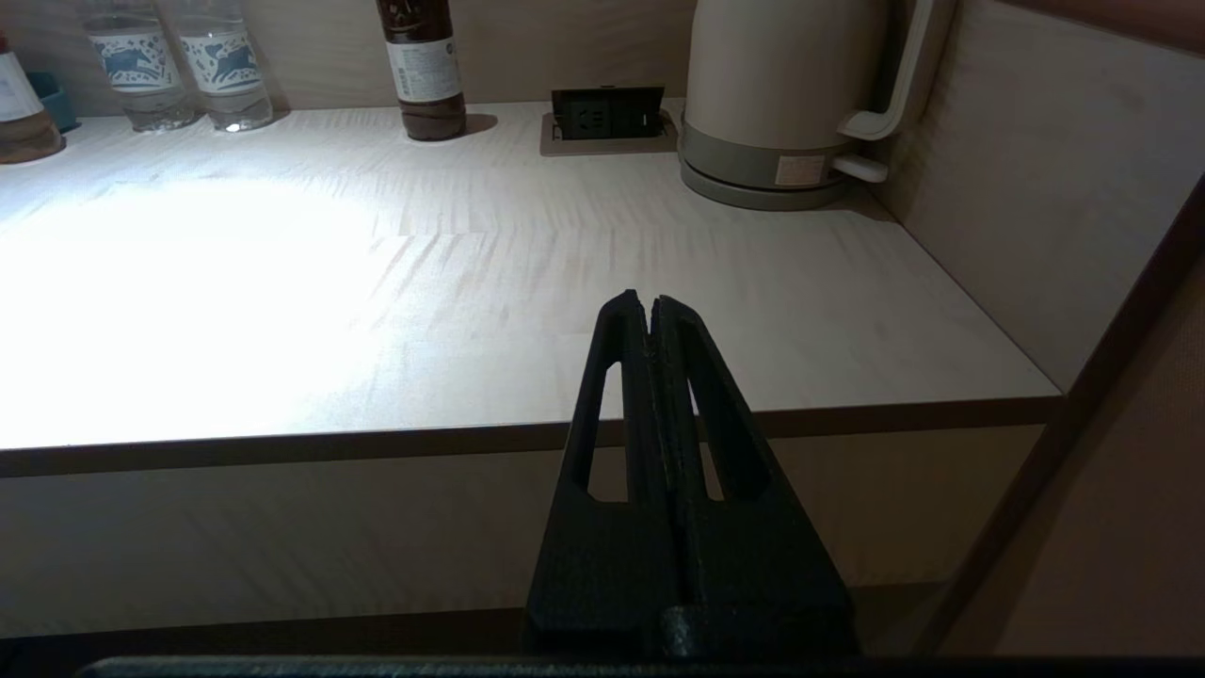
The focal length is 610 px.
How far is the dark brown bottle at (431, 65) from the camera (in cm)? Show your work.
Actual size ≈ 5.9 cm
Edges: (393, 72), (456, 62)
Size in pixels = √((456 - 393)² + (72 - 62)²) = 64 px
Depth = focal length · actual size / size in pixels = 610 · 5.9 / 64 = 56.2 cm
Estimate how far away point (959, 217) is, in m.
0.37
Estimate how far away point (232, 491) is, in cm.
29.7
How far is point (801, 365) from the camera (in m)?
0.32
